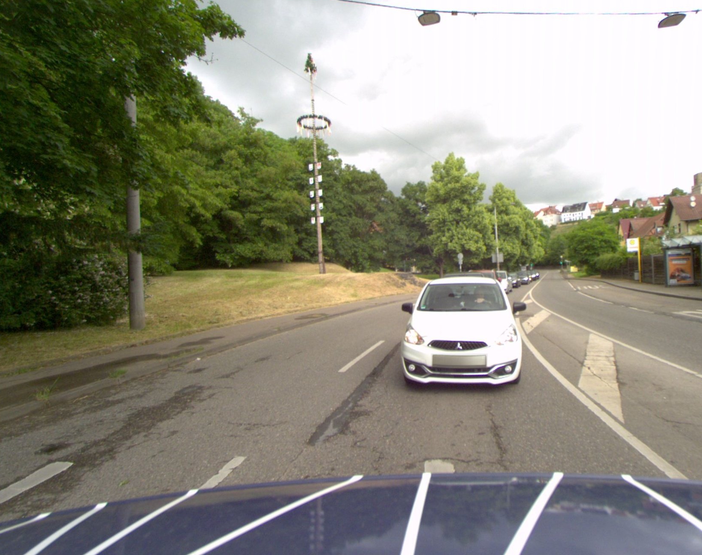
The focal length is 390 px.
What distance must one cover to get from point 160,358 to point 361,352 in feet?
13.5

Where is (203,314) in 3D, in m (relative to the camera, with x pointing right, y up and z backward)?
(-4.82, -1.26, -14.65)

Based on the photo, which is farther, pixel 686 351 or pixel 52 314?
pixel 52 314

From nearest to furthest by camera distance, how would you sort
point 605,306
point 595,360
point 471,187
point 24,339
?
point 595,360 < point 24,339 < point 605,306 < point 471,187

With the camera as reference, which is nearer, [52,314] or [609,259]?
[52,314]

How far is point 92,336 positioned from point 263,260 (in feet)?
111

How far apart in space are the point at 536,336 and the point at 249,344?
7037mm

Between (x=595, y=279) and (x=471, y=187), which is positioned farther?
(x=471, y=187)

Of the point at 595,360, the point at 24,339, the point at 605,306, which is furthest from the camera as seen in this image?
the point at 605,306

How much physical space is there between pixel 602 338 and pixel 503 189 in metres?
55.2

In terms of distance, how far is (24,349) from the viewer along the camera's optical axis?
10.0 metres

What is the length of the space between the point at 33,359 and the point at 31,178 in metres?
4.27

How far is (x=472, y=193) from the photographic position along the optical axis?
43.7m

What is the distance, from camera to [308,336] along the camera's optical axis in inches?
443

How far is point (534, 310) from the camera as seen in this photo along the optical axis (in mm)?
14764

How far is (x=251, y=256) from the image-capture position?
3986 cm

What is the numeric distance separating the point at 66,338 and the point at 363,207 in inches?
2352

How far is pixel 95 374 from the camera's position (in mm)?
7937

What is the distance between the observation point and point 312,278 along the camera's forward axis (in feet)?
94.6

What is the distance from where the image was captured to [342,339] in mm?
10357

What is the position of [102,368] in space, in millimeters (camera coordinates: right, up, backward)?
(-4483, -1705, -8396)

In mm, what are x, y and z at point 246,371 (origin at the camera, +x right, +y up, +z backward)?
(-1807, -1716, -7683)

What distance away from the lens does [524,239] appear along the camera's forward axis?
6382 cm
